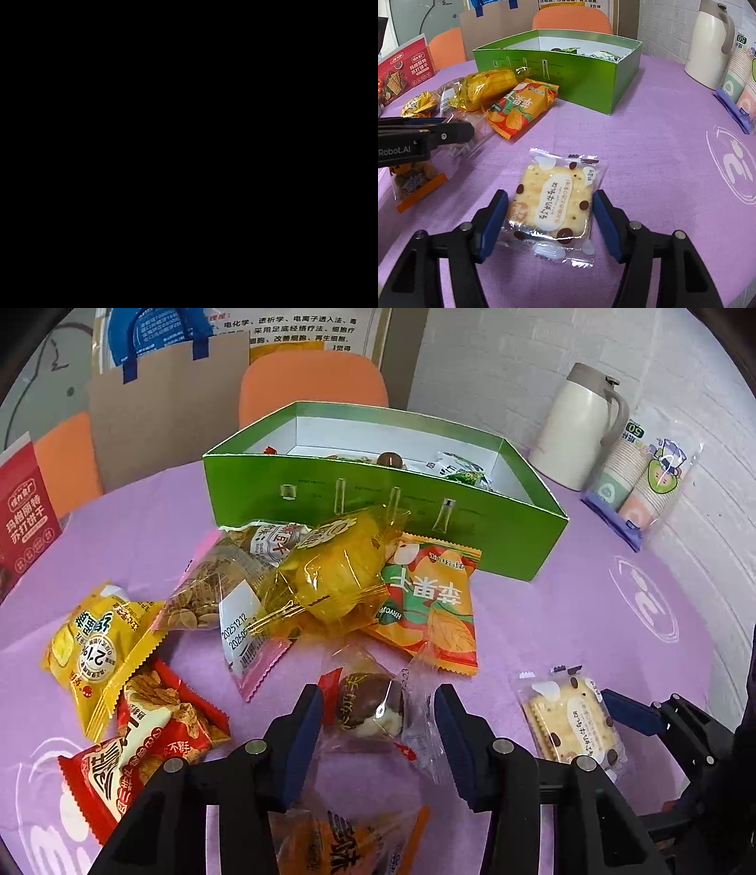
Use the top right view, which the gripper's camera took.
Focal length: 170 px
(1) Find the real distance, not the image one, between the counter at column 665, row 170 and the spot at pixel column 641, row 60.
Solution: About 362 millimeters
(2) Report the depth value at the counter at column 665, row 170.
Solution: About 147 millimeters
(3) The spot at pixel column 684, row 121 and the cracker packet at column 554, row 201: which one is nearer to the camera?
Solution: The cracker packet at column 554, row 201
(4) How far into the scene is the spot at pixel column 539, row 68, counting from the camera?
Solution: About 203 millimeters
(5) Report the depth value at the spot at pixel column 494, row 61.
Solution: About 234 millimeters
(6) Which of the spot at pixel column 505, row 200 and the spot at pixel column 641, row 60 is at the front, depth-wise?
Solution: The spot at pixel column 505, row 200
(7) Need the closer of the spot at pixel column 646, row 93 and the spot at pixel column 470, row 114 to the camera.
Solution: The spot at pixel column 470, row 114
